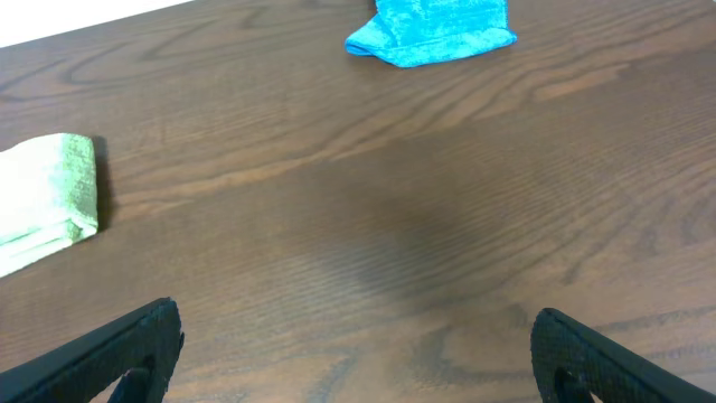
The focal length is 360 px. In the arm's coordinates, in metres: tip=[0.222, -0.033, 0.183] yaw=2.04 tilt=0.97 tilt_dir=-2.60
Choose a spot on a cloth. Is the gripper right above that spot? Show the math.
Cloth: pixel (421, 31)
Spot straight below the gripper: (385, 386)
Offset right in the picture: about 0.056 m
Offset up in the picture: about 0.365 m
Picture right, in the arm's axes = (cos(yaw), sin(yaw)) = (cos(2.04), sin(2.04)) = (-0.452, 0.892)
Picture up, in the arm's axes = (-sin(yaw), cos(yaw)) = (-0.892, -0.452)
Move = offset right * picture right + offset up * picture up = 0.056 * (-0.452, 0.892) + 0.365 * (-0.892, -0.452) = (-0.351, -0.115) m
New position = tip + move = (0.222, -0.033) + (-0.351, -0.115) = (-0.129, -0.148) m
Distance to move = sqrt((-0.351)^2 + (-0.115)^2) = 0.369 m
Lined up (within 0.02 m)? 0.369 >= 0.02, so no
